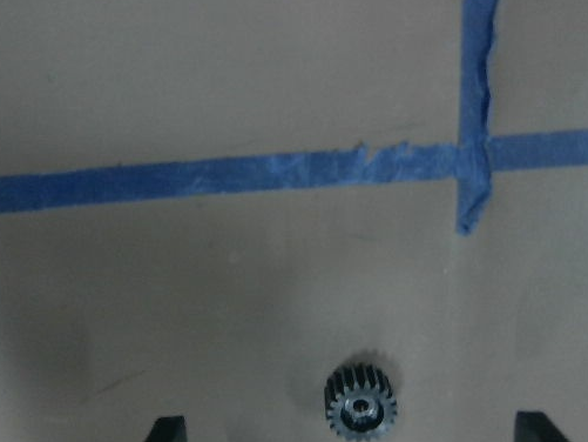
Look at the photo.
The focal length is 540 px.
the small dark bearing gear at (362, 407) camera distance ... 0.168 metres.
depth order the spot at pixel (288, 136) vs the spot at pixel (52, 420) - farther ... The spot at pixel (52, 420).
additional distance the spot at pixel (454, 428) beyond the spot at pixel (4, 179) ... 0.027 metres.
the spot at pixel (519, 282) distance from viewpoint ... 0.163 metres.
